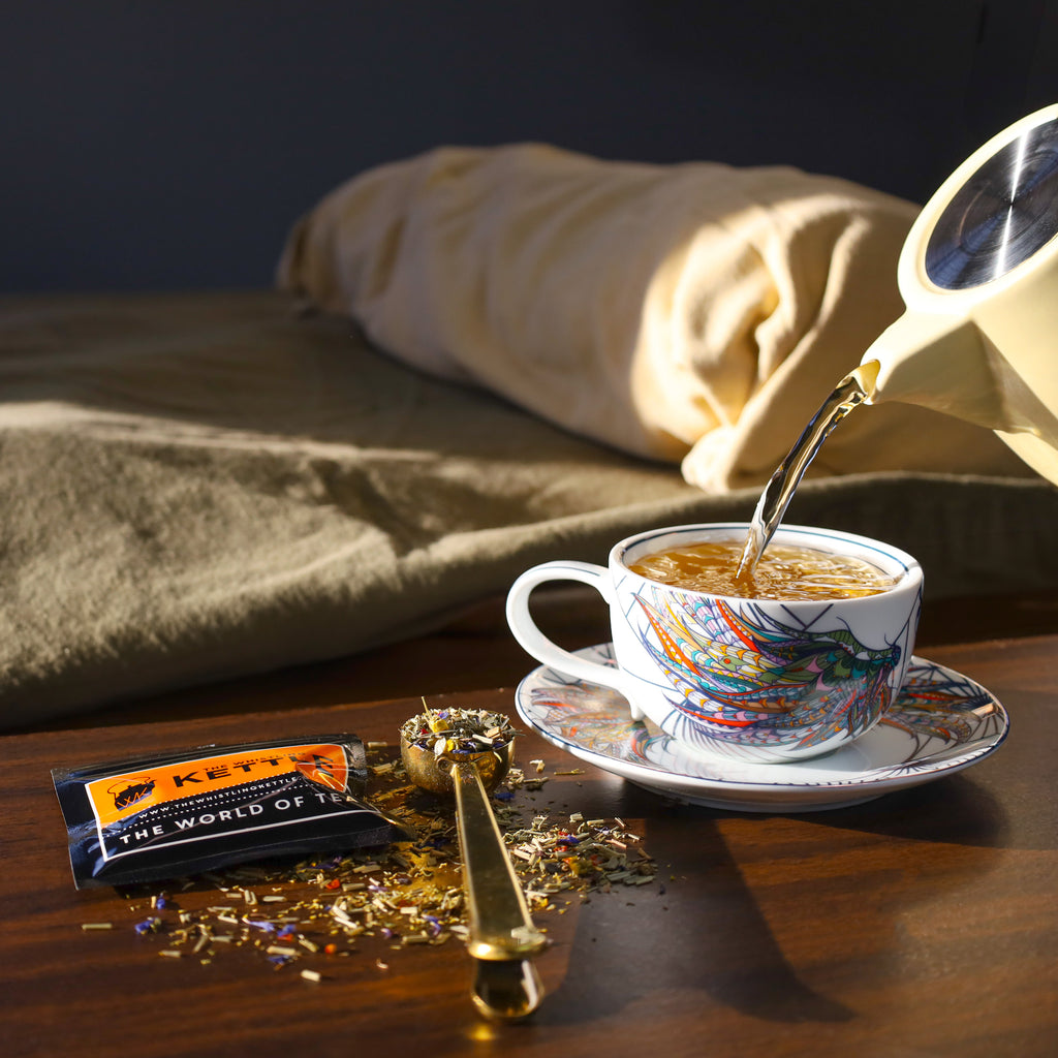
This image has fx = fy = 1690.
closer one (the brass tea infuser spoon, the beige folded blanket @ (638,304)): the brass tea infuser spoon
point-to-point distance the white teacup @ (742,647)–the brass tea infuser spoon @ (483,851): 106 mm
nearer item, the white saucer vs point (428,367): the white saucer
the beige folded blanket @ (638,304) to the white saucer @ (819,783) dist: 453 mm
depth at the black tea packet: 473 mm
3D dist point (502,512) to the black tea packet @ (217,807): 366 mm
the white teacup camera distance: 491 mm
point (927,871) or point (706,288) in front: point (927,871)
